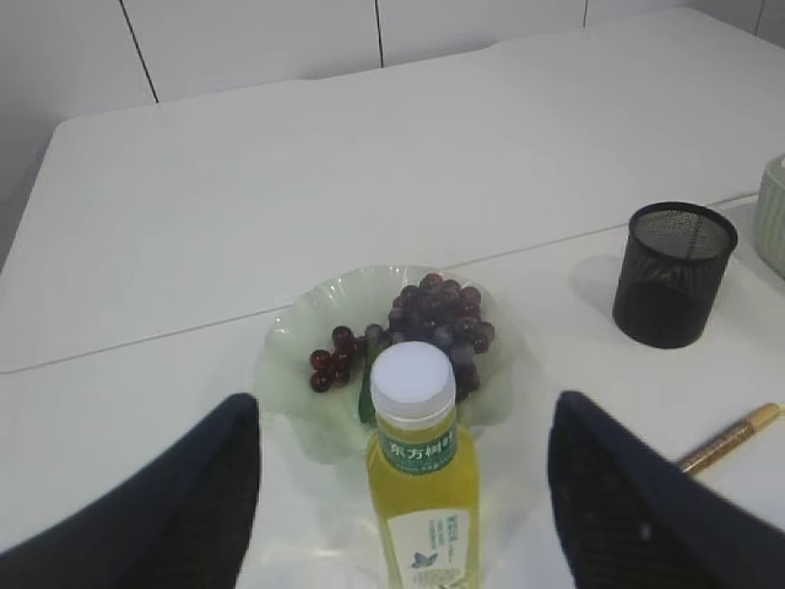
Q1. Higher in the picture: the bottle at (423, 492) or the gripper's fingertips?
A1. the gripper's fingertips

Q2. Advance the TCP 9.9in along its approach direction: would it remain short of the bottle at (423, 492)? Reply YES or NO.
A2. NO

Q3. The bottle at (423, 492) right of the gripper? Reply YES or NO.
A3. YES

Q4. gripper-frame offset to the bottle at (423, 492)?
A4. 0.5in right, then 5.6in down, then 5.8in forward

